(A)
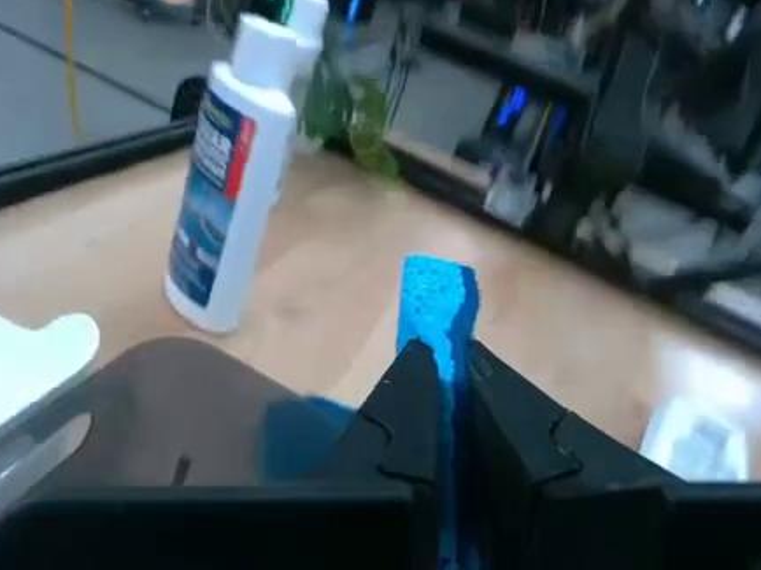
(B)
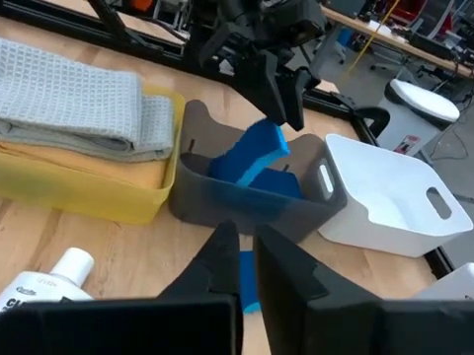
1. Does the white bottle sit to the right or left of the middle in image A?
Left.
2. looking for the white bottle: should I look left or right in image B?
Left.
